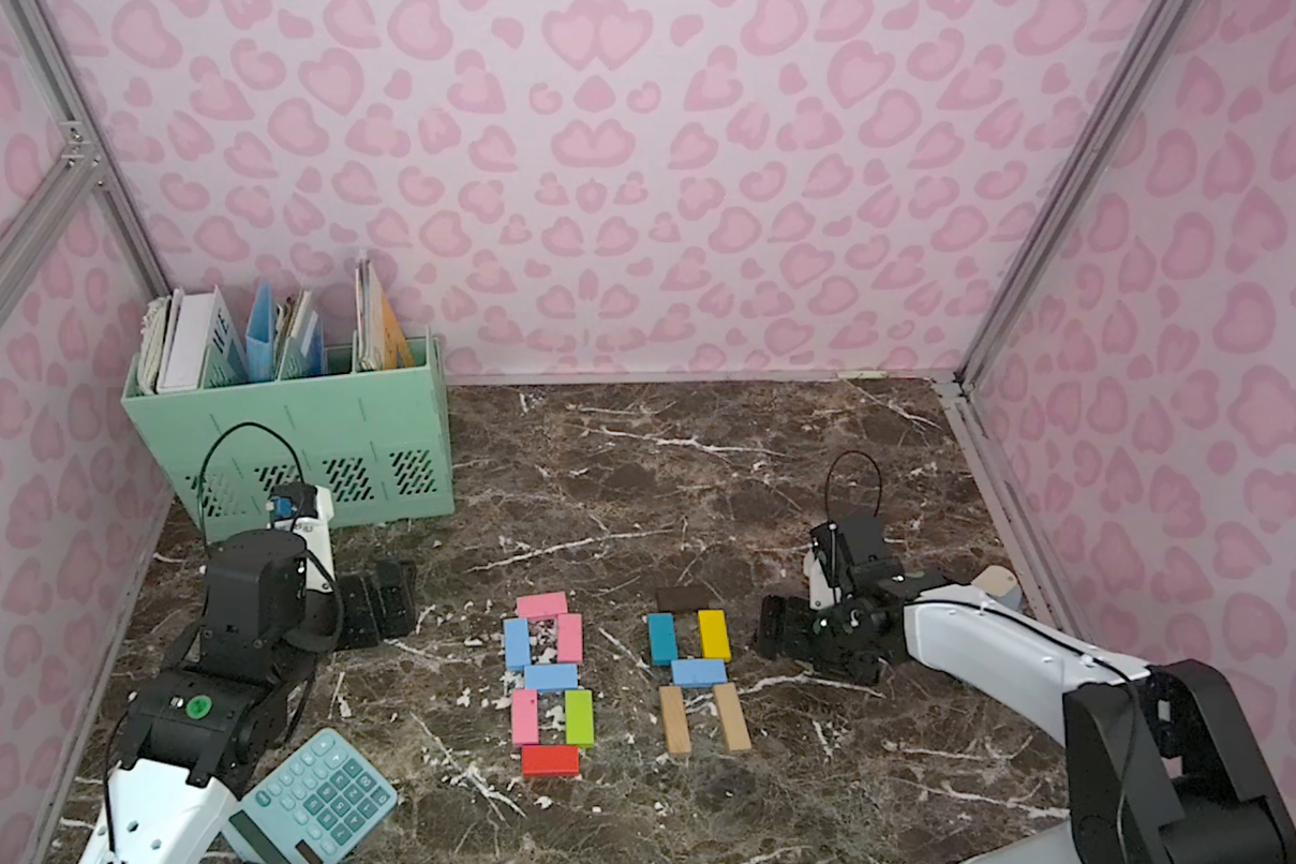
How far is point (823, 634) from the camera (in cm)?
79.9
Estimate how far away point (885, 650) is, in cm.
68.4
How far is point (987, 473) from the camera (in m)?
1.150
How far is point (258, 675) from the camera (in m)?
0.552
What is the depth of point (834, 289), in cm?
116.0
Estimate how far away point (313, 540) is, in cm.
66.6
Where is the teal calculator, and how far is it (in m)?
(329, 777), 0.844 m
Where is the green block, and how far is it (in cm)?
(579, 706), 90.1 cm
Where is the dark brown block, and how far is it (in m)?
(671, 597), 0.995 m
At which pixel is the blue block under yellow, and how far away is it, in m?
(694, 672), 0.924 m
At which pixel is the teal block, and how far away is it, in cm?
(661, 625), 96.6 cm
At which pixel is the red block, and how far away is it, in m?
(544, 759), 0.869 m
